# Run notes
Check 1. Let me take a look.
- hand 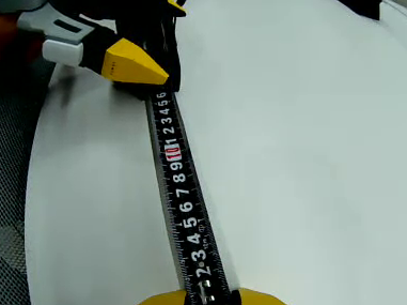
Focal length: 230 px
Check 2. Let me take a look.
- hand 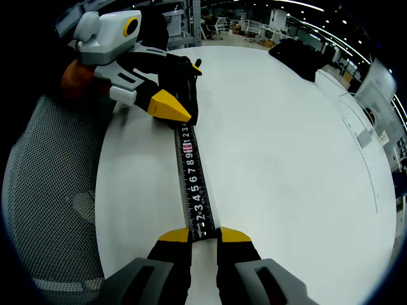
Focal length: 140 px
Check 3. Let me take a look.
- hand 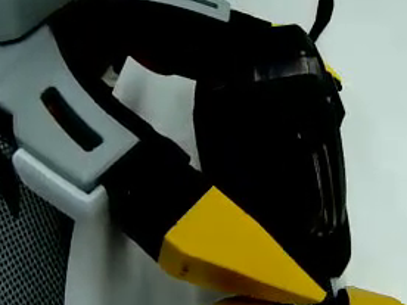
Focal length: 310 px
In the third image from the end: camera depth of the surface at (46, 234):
5.4 in
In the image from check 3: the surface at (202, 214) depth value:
3.1 in
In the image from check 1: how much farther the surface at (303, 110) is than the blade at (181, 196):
2.0 in
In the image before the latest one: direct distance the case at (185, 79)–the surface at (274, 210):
7.4 in
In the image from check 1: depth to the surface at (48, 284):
4.6 in
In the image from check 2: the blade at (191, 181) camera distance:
5.0 in
